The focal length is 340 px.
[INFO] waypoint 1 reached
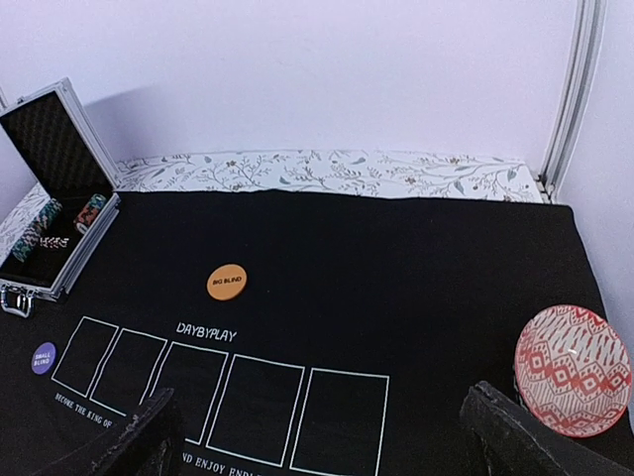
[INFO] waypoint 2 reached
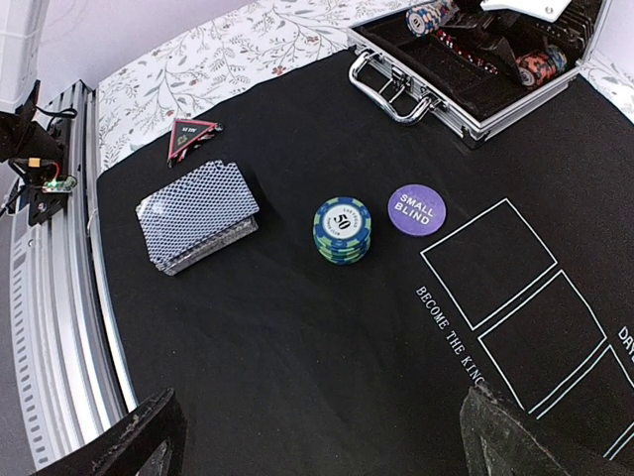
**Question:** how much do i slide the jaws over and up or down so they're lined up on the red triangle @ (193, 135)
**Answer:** Approximately 13.1 centimeters to the left and 4.3 centimeters up.

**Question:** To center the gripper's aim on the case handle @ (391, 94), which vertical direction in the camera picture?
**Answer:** In the picture, up.

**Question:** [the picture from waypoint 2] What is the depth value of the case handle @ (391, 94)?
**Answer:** The camera is 32.0 centimeters from the case handle @ (391, 94).

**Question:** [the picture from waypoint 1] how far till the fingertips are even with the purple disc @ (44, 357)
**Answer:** About 15.6 centimeters, forward only.

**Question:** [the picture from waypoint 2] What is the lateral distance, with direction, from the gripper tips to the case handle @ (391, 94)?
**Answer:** 7.4 centimeters to the right, more or less.

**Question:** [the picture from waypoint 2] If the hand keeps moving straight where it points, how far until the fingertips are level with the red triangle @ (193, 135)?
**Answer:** The red triangle @ (193, 135): 27.7 centimeters.

